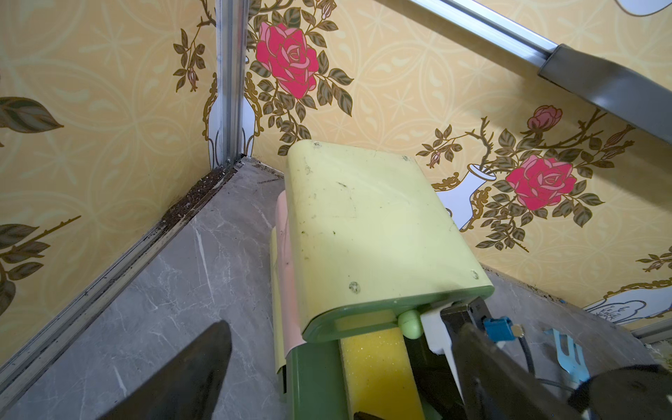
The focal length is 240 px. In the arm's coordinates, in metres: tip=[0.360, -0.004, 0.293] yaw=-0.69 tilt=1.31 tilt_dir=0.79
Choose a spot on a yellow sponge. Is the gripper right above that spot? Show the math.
Yellow sponge: at (378, 367)
Where the gripper would land: below the image
Error right in the image ≈ 0.092 m
Error up in the image ≈ 0.030 m
Image right, in the arm's axes = (cos(yaw), sin(yaw)) = (cos(-0.69), sin(-0.69)) = (0.771, -0.637)
Image up, in the arm's axes = (-sin(yaw), cos(yaw)) = (0.637, 0.771)
Move = error right × image right + error up × image up = 0.092 × (0.771, -0.637) + 0.030 × (0.637, 0.771) = (0.090, -0.035) m
New position = tip + move = (0.360, -0.004) + (0.090, -0.035) = (0.450, -0.039) m
Length of the move = √(0.090² + (-0.035)²) = 0.097 m
Lined up (within 0.02 m)? 0.097 ≥ 0.02, so no
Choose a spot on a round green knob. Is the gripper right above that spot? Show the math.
Round green knob: at (410, 323)
Where the gripper would land: below the image
Error right in the image ≈ 0.103 m
Error up in the image ≈ 0.053 m
Image right, in the arm's axes = (cos(yaw), sin(yaw)) = (cos(-0.69), sin(-0.69)) = (0.771, -0.637)
Image up, in the arm's axes = (-sin(yaw), cos(yaw)) = (0.637, 0.771)
Move = error right × image right + error up × image up = 0.103 × (0.771, -0.637) + 0.053 × (0.637, 0.771) = (0.113, -0.025) m
New position = tip + move = (0.360, -0.004) + (0.113, -0.025) = (0.473, -0.029) m
Length of the move = √(0.113² + (-0.025)²) = 0.116 m
Lined up (within 0.02 m)? 0.116 ≥ 0.02, so no
